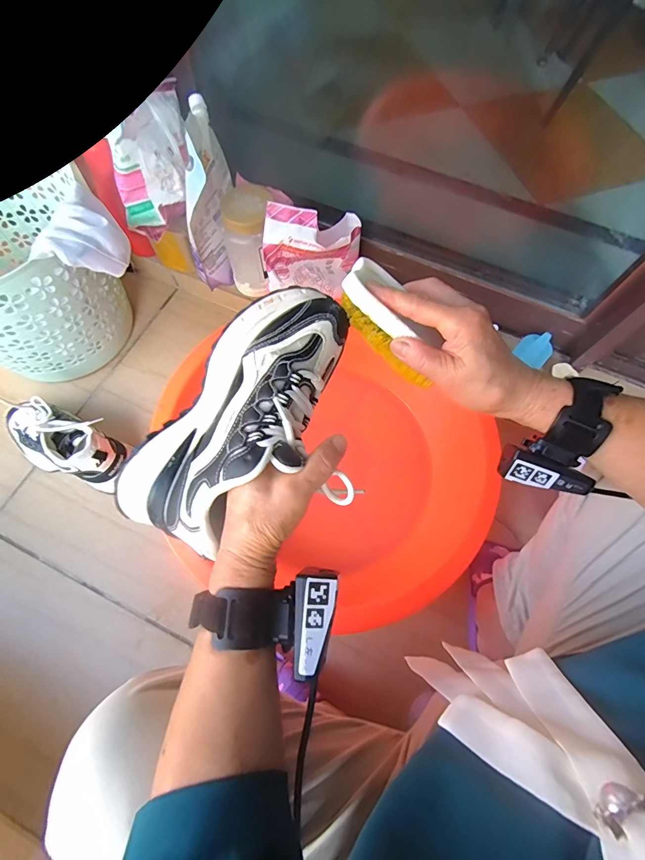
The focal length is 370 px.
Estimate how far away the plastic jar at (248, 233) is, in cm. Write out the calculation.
Endpoints: (246, 182), (243, 295)
Physical size ≈ 21.6 cm
Size in pixels = sqrt((246 - 243)^2 + (295 - 182)^2) = 113 px
Depth = focal length * physical size / size in pixels = 370 * 21.6 / 113 = 70.7 cm
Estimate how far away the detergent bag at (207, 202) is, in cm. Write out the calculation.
Endpoints: (204, 102), (207, 285)
Physical size ≈ 33.3 cm
Size in pixels = sqrt((207 - 204)^2 + (285 - 102)^2) = 183 px
Depth = focal length * physical size / size in pixels = 370 * 33.3 / 183 = 67.3 cm
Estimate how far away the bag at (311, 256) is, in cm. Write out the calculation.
Endpoints: (261, 245), (358, 258)
Physical size ≈ 17.9 cm
Size in pixels = sqrt((358 - 261)^2 + (258 - 245)^2) = 98 px
Depth = focal length * physical size / size in pixels = 370 * 17.9 / 98 = 67.6 cm
